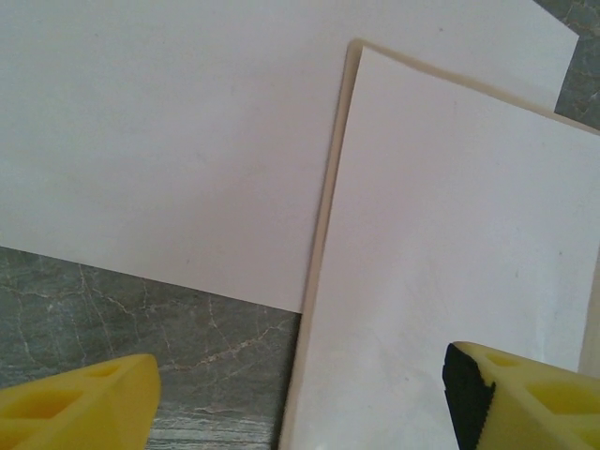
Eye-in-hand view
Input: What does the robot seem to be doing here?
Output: Possibly handling papers or flat boards
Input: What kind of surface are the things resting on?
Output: They are on a dark grey, marble-like surface with pale veins.
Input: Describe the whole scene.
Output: Two yellow gripper fingers reach in from the bottom corners of the view. Below them, a flat white rectangular item with a beige edge overlaps a large white sheet. Both rest on a dark grey surface with pale veins.
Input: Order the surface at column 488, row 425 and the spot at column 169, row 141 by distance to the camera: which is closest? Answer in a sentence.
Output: Between the spot at column 169, row 141 and the surface at column 488, row 425, the nearer to the camera turns out to be the surface at column 488, row 425.
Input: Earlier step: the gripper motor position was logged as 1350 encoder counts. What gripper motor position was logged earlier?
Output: 1350 encoder counts
